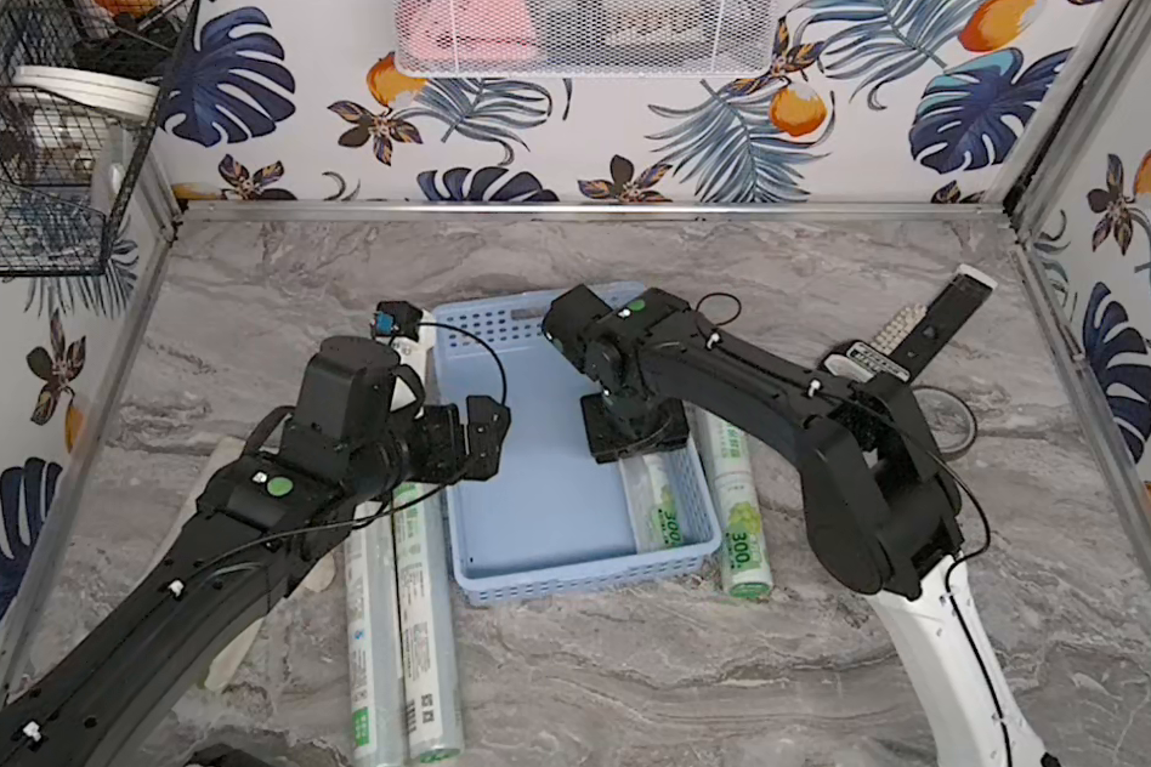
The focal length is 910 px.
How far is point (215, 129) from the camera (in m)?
1.19
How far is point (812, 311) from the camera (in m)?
1.14
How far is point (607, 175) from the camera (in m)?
1.25
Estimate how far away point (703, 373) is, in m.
0.69
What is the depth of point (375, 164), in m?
1.23
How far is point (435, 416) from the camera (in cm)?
71.6
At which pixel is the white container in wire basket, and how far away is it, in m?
(103, 132), 0.819 m
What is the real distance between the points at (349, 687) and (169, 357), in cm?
48.1
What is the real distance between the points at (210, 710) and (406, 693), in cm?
18.7
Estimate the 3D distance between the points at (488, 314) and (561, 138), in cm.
29.5
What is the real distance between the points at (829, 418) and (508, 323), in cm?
51.3
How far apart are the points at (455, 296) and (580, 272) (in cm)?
16.6
